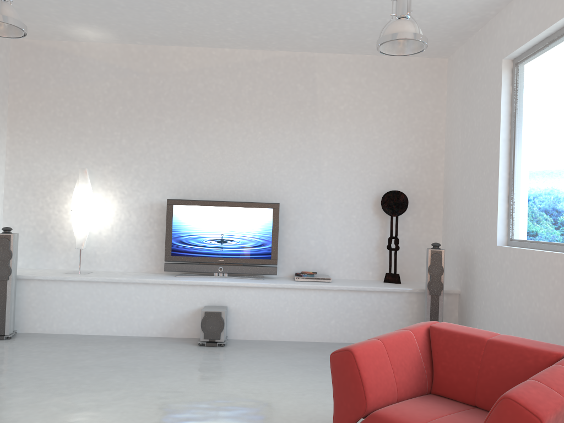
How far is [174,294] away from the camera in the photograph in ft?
18.1

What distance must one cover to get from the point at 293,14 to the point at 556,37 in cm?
245

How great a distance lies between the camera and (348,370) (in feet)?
8.72

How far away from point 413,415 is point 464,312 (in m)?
3.20

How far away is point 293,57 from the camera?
618 centimetres

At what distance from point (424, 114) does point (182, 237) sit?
3.41 m

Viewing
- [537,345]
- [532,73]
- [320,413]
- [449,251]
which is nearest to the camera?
[537,345]

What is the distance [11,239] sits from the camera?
516cm

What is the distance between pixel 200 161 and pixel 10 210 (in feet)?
7.95

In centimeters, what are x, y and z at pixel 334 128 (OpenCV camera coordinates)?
(67, -105, 618)

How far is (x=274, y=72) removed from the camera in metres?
6.17

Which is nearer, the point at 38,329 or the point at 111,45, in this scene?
the point at 38,329

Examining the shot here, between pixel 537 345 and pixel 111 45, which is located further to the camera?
pixel 111 45

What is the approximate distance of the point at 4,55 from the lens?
5954 millimetres

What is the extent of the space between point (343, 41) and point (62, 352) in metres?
4.54

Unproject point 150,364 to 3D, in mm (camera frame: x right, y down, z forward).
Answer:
(-1207, 1403, 4468)

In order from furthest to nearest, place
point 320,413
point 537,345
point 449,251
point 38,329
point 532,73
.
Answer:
point 449,251 > point 38,329 > point 532,73 > point 320,413 > point 537,345

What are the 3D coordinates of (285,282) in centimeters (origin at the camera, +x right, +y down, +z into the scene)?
(4, 82, 564)

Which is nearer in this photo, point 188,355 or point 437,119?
point 188,355

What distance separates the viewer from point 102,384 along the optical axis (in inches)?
154

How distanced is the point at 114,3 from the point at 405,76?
352 centimetres

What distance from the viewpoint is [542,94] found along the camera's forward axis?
4236mm

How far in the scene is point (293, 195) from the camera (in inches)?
242
